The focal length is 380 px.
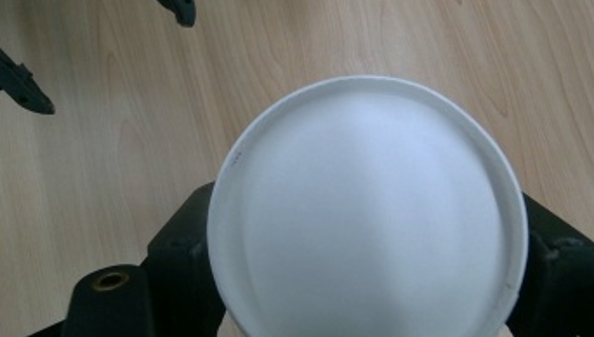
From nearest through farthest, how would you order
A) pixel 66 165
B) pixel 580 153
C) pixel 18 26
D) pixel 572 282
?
pixel 572 282 → pixel 580 153 → pixel 66 165 → pixel 18 26

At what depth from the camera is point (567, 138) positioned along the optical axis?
0.271 meters

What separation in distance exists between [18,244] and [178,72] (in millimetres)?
179

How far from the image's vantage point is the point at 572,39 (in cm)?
28.4

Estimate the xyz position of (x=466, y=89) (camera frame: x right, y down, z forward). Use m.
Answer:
(0.131, -0.061, 0.285)

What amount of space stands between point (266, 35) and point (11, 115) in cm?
21.5

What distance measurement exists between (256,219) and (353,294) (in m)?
0.024

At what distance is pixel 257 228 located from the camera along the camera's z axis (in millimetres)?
75

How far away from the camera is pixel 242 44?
0.310 metres

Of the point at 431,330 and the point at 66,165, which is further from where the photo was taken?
the point at 66,165

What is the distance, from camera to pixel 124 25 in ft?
1.060

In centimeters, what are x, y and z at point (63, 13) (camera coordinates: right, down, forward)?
(-19.3, -12.9, 33.1)

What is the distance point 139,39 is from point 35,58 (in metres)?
0.087

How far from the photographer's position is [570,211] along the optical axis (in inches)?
10.30

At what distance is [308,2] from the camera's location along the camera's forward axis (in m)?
0.311

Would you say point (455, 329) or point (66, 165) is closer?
point (455, 329)

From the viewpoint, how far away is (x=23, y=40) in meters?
0.329

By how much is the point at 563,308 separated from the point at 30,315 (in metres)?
0.343

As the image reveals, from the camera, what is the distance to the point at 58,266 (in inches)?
11.52

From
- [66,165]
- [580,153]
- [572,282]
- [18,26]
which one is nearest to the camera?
[572,282]

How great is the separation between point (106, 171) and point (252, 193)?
10.42 inches

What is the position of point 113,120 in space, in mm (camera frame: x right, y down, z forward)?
(-144, -37, 309)

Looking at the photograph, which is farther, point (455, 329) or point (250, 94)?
point (250, 94)
